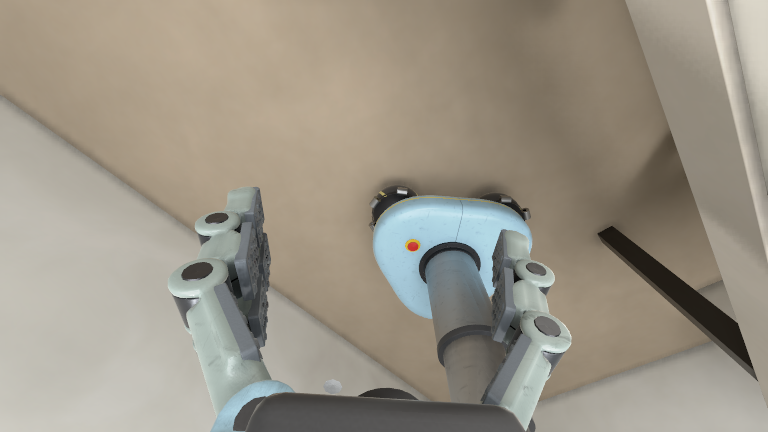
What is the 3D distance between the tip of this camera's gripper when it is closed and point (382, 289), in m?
1.220

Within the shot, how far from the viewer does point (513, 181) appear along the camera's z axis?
103.3 cm

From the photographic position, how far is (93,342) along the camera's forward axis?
0.754 metres

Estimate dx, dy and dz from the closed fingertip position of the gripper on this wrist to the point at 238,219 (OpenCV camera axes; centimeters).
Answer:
(-5.5, -0.8, -3.8)

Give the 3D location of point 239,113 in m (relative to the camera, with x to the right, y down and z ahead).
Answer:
(-0.479, -0.340, 0.929)

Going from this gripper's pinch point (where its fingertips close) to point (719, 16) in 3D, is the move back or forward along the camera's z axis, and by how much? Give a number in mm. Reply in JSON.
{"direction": "forward", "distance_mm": 68}

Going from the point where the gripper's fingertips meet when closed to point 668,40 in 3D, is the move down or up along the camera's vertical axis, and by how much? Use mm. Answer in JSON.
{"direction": "up", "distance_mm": 172}

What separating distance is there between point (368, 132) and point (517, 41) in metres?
0.513

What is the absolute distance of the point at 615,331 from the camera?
1.436 meters

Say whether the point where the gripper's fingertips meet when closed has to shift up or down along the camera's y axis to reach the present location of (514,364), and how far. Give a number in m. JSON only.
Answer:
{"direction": "down", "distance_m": 0.032}

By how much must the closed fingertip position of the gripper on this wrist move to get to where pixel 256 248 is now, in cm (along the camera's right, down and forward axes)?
(-4.9, 0.3, -3.7)

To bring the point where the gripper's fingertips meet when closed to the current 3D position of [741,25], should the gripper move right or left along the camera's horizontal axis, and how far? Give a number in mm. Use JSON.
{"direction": "right", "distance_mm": 269}

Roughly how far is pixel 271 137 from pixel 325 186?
0.815 feet

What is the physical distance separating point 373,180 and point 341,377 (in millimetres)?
967

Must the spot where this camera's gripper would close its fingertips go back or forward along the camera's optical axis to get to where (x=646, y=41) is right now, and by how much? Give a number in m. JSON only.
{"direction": "forward", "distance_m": 0.135}

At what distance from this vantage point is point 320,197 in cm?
108.1

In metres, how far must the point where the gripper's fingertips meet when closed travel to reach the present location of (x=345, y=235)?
1.037

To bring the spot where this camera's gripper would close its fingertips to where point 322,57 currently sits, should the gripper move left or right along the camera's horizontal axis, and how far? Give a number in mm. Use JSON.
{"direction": "left", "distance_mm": 184}

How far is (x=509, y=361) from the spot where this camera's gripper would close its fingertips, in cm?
8.2

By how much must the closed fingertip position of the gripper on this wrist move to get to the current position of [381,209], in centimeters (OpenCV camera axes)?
(-0.7, -3.1, 78.0)
